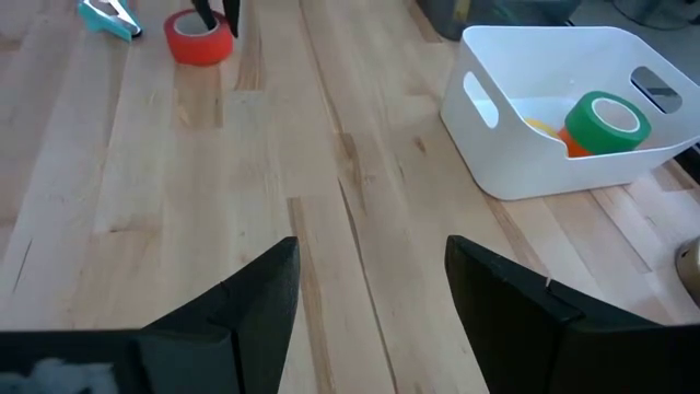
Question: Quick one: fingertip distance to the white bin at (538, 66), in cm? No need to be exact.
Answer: 35 centimeters in a straight line.

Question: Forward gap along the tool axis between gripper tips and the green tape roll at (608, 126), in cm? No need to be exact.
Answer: I'd say 21 centimeters.

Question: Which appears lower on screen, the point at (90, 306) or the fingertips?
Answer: The point at (90, 306) is lower in the photo.

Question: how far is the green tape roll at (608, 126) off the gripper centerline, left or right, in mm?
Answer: Close to 211 millimeters to the right.

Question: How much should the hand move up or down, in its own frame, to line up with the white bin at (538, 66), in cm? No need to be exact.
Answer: The gripper should go 5 centimeters up.

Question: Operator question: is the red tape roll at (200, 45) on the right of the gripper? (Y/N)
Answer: N

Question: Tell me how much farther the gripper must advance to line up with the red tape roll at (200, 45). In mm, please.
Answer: About 271 millimeters, forward only.

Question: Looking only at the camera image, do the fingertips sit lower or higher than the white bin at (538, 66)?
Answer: The fingertips are lower in the camera image.

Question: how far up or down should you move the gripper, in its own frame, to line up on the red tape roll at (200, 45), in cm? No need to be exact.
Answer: It's 7 centimeters up in the gripper's frame.

